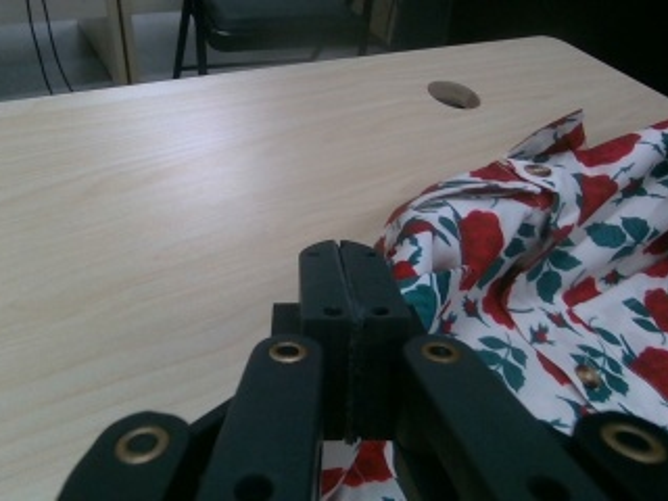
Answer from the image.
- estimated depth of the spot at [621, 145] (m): 0.268
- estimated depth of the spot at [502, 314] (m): 0.247
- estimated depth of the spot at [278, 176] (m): 0.298
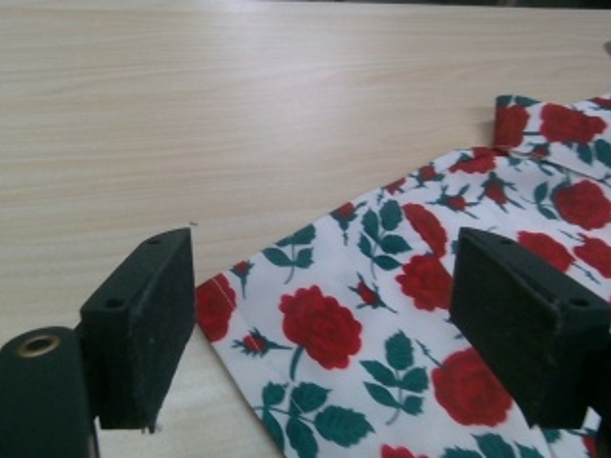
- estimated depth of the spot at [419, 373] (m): 0.185
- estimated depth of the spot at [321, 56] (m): 0.317
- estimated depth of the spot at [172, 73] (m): 0.273
